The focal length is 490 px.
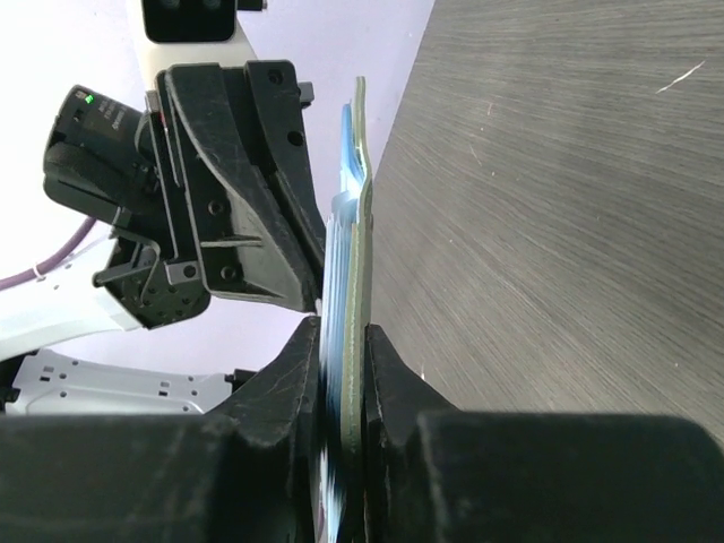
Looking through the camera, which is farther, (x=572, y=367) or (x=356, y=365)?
(x=572, y=367)

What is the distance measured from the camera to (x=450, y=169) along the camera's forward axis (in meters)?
0.472

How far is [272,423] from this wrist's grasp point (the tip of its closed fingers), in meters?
0.079

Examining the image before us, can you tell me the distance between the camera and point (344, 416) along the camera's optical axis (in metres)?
0.095

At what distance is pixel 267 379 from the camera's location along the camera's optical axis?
0.306 ft

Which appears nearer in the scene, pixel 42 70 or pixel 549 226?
pixel 549 226

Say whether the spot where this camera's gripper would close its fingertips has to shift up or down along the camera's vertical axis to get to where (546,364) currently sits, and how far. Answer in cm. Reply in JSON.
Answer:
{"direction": "down", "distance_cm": 4.0}

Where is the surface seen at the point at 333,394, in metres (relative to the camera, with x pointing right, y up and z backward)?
(-0.006, -0.025, -0.098)

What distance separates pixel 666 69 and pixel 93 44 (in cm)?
62.9

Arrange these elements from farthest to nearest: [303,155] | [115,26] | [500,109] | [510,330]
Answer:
1. [115,26]
2. [500,109]
3. [510,330]
4. [303,155]

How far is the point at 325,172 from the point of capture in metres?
0.727

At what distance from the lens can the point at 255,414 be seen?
0.075 meters

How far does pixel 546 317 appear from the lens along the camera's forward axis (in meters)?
0.307

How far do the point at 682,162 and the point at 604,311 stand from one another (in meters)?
0.084

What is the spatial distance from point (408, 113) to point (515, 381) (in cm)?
39.3

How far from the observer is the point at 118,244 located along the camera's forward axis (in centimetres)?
34.1

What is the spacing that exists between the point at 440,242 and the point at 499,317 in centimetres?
12.6

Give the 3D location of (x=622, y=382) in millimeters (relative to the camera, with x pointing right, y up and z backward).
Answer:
(132, -56, -247)

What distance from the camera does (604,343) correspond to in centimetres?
26.3

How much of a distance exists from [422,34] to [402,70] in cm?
5.5

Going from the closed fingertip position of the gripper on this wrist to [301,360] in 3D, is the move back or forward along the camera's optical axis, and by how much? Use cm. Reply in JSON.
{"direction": "back", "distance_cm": 4.5}

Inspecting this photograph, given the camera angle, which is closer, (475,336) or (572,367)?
(572,367)

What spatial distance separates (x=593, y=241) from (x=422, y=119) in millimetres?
325

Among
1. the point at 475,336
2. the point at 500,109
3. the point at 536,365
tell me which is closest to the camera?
the point at 536,365

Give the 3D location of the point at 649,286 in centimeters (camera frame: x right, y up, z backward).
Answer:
(14.3, -0.8, -24.4)

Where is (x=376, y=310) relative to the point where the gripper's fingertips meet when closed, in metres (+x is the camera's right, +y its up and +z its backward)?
(0.022, -0.029, -0.427)

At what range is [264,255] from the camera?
0.601 ft
